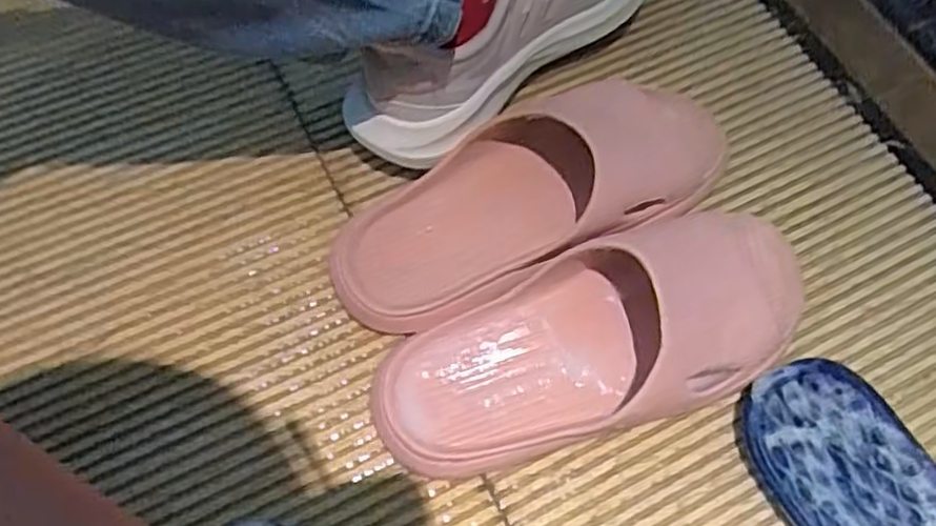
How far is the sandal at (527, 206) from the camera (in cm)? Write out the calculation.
Edges: (333, 288), (710, 116)
True size ≈ 25.3 cm
Size in the image = √((710 − 333)² + (288 − 116)²) = 414 px
Focal length ≈ 750 px
Distance = focal length × true size ÷ size in the image = 750 × 25.3 ÷ 414 = 45.8 cm
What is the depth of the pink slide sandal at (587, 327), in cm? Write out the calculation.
Edges: (371, 406), (800, 276)
True size ≈ 24.8 cm
Size in the image = √((800 − 371)² + (406 − 276)²) = 448 px
Distance = focal length × true size ÷ size in the image = 750 × 24.8 ÷ 448 = 41.5 cm
